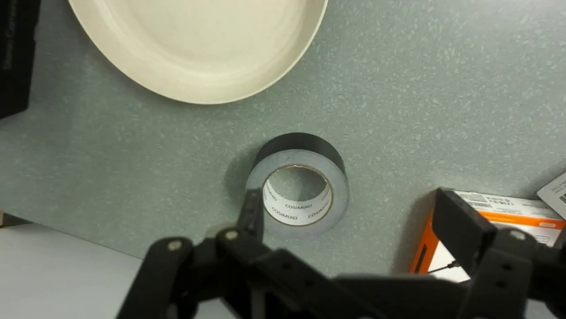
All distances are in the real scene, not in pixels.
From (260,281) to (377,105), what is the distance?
1.015 ft

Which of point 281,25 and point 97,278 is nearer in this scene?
point 281,25

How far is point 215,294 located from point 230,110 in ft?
0.943

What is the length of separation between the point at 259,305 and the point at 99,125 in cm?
38.7

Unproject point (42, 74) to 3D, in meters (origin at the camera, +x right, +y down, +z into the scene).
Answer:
(-0.284, -0.101, 0.381)

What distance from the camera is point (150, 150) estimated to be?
0.412m

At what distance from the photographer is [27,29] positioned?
34.6cm

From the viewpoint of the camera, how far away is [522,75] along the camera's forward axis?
13.30 inches

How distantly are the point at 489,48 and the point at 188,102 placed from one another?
0.315m

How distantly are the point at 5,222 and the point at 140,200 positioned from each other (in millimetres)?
261

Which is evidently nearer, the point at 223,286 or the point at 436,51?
the point at 223,286

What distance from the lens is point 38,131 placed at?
1.358 ft

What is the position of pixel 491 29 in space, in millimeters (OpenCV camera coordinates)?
(205, -131, 322)

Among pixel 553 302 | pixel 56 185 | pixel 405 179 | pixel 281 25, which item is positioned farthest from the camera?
pixel 56 185

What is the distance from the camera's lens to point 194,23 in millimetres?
338

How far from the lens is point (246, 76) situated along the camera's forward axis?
1.142 feet

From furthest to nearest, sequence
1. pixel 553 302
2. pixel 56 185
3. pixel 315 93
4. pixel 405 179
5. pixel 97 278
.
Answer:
pixel 97 278
pixel 56 185
pixel 405 179
pixel 315 93
pixel 553 302

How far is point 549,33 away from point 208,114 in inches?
14.32

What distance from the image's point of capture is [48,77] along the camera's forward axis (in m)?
0.382

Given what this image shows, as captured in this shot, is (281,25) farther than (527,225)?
No

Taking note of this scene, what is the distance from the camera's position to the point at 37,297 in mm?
463

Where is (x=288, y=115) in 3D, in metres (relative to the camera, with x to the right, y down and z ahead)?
(0.004, -0.053, 0.377)

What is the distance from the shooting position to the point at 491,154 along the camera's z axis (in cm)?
37.8
